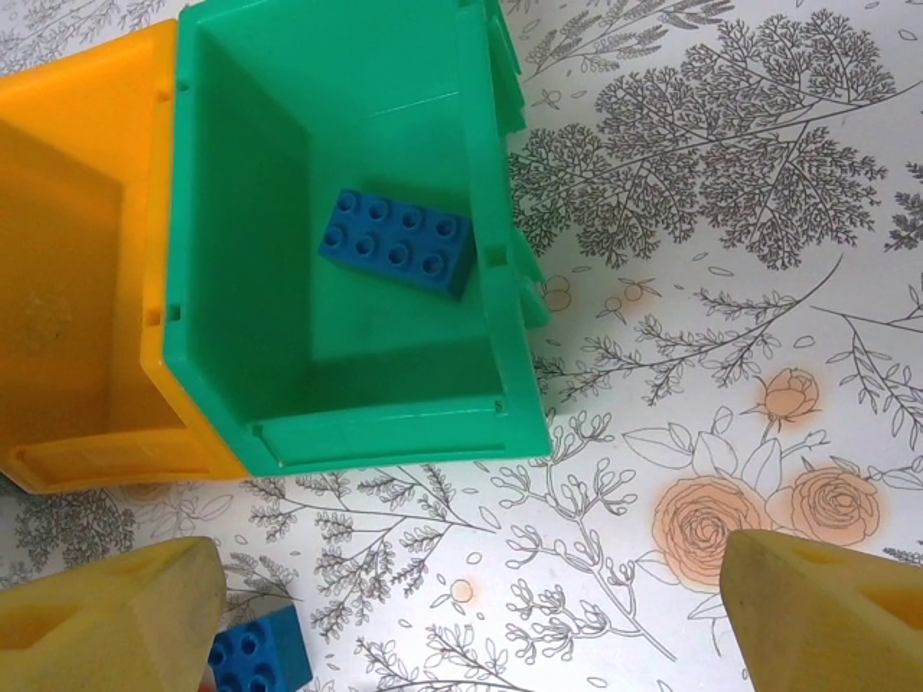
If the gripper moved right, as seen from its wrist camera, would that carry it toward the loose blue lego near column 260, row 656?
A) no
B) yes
A)
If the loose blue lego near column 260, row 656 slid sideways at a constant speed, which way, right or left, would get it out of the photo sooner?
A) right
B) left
B)
